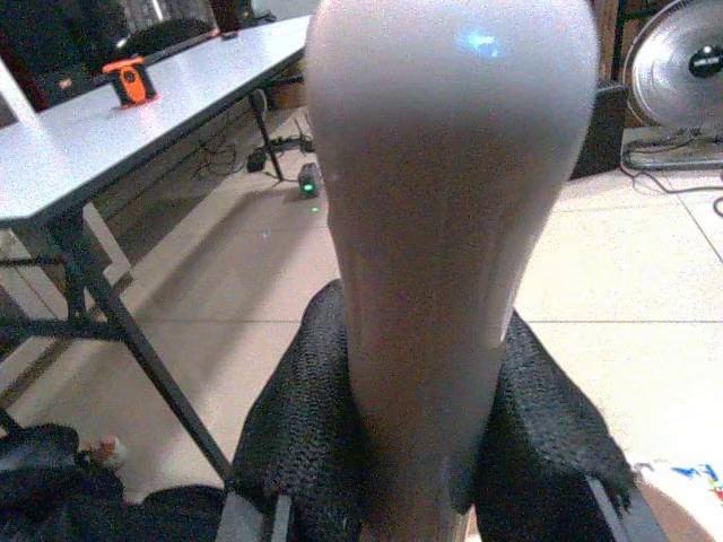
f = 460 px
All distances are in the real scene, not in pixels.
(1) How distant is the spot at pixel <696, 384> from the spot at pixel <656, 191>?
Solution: 74.3 cm
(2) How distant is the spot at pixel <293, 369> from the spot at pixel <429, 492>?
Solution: 2.6 cm
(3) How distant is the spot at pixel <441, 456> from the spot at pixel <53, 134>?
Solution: 104.6 cm
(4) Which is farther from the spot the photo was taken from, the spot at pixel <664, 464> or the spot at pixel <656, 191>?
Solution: the spot at pixel <656, 191>
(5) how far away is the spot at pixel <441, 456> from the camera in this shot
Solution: 6.1 cm
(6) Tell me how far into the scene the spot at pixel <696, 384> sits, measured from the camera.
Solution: 86.5 cm
